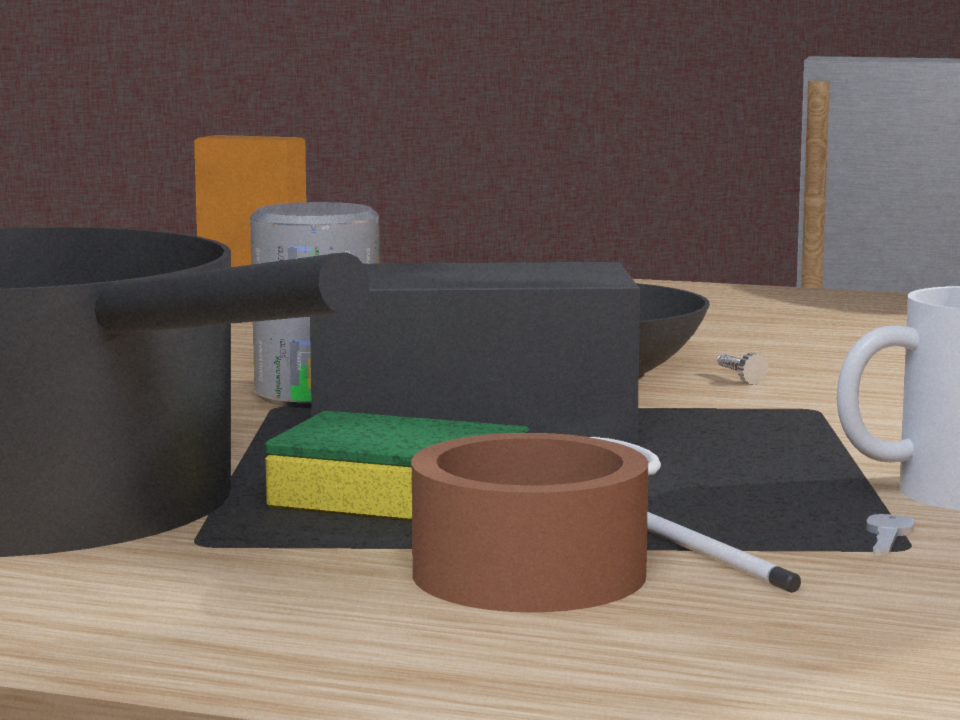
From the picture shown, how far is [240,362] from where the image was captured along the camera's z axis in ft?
3.947

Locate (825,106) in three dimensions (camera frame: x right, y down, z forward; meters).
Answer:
(0.438, -0.321, 2.389)

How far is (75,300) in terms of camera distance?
2.577 ft

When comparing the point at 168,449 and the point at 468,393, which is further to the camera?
the point at 468,393

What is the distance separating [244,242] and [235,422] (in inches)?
69.44

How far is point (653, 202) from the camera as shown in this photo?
16.366 ft

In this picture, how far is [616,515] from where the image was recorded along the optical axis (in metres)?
0.735

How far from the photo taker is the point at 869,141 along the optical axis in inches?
93.82

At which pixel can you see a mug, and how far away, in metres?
(923,397), 0.872 metres

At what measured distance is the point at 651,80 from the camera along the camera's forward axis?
16.142ft

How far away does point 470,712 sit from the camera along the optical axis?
2.069 feet

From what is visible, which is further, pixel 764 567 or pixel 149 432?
pixel 149 432

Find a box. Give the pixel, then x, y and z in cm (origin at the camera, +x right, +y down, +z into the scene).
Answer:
(488, 347), at (0.4, -0.6, 97.6)

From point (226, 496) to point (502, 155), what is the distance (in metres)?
3.960

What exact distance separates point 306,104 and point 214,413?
3.785m

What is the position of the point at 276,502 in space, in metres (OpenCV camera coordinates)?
(-0.094, 0.066, 0.869)

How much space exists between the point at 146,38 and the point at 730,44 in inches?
61.39

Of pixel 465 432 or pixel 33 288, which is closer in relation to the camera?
pixel 33 288

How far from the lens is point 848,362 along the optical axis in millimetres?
869
